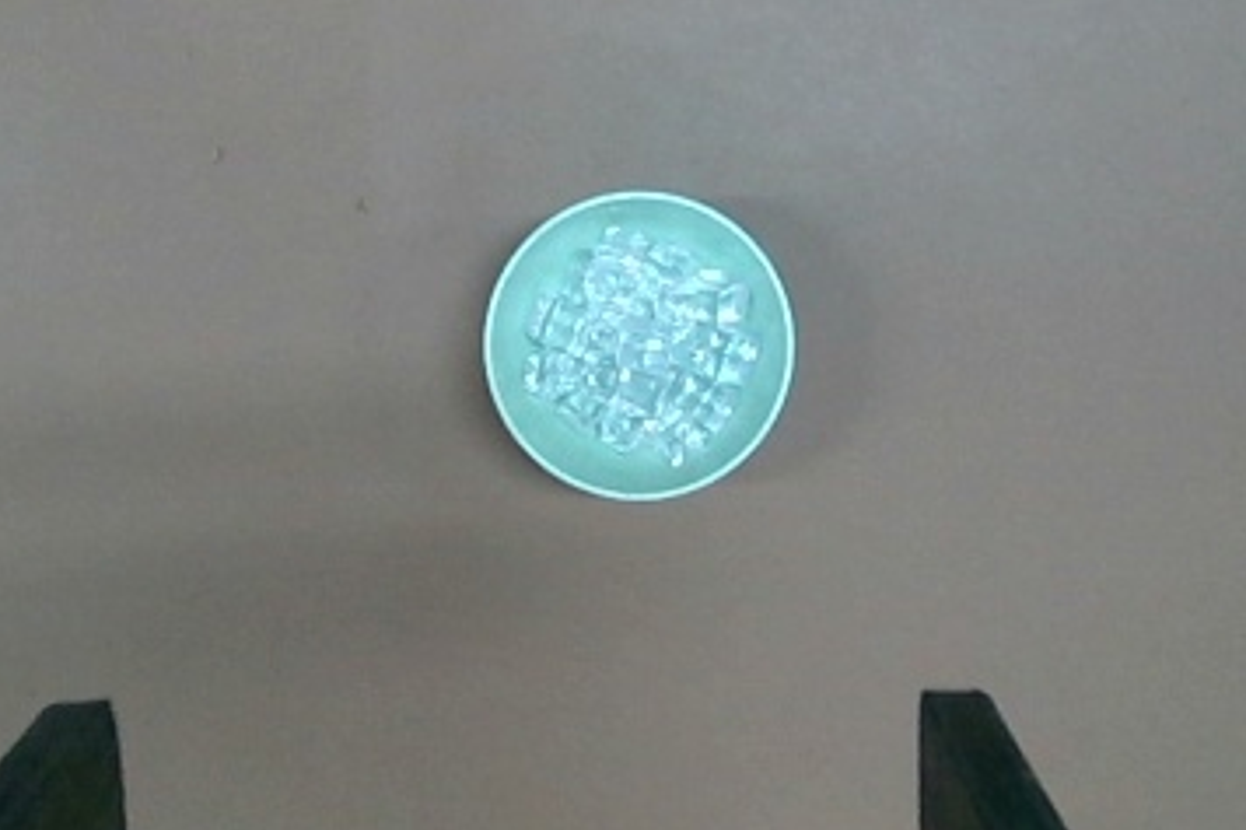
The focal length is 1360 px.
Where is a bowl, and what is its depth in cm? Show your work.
Pixel: (512, 351)
Edge pixels: (484, 344), (796, 344)
Span in the image = 796 - 484 = 312 px
Physical span: about 13.7 cm
Depth = focal length * physical span / span in the image = 1360 * 13.7 / 312 = 59.7 cm
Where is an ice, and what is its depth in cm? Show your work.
Pixel: (645, 344)
Edge pixels: (544, 296), (741, 395)
Span in the image = sqrt((741 - 544)^2 + (395 - 296)^2) = 220 px
Physical span: about 10.0 cm
Depth = focal length * physical span / span in the image = 1360 * 10.0 / 220 = 61.8 cm
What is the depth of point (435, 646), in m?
0.645
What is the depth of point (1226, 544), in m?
0.638
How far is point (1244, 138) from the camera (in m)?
0.634
